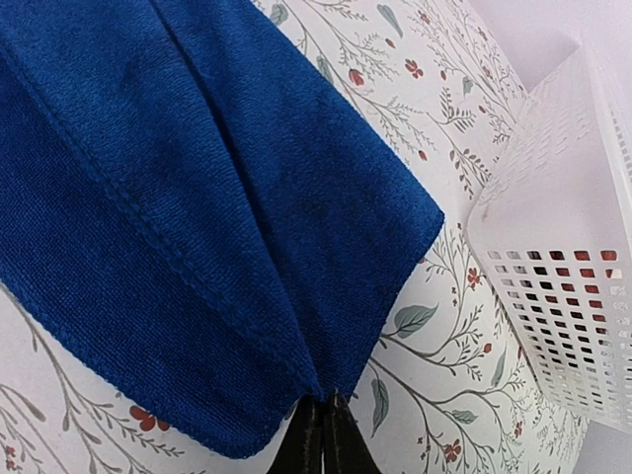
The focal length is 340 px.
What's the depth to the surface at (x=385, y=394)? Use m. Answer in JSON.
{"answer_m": 0.14}
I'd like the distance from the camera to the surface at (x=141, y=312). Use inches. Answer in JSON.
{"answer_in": 4}
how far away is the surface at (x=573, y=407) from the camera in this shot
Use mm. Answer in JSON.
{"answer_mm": 185}
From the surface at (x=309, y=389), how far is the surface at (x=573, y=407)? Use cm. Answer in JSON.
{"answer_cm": 23}
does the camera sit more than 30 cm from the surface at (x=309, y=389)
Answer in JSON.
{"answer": false}
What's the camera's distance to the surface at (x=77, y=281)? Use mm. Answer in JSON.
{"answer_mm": 85}
